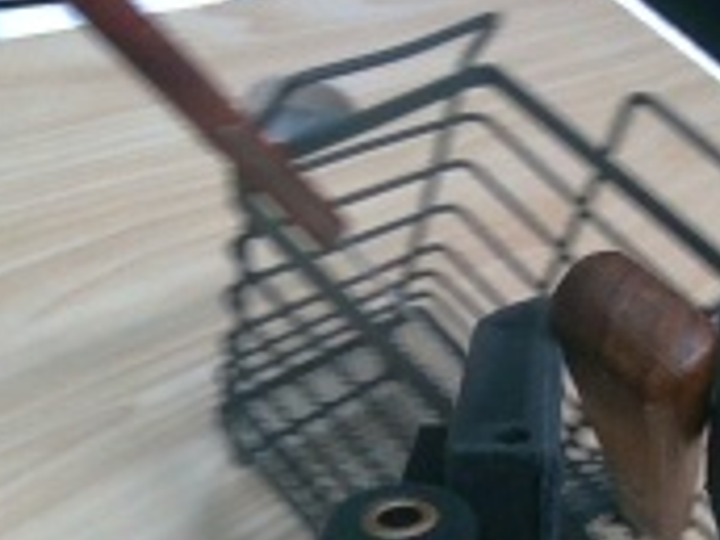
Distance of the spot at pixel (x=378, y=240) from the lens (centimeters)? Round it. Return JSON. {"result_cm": 37}
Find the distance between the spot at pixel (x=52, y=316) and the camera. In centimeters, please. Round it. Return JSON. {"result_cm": 33}
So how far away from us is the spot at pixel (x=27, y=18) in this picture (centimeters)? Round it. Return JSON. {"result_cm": 137}
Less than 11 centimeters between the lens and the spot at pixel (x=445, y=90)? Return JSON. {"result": false}
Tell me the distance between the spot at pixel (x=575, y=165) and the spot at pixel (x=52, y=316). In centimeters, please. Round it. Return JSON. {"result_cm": 24}
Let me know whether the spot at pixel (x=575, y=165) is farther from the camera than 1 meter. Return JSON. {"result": false}
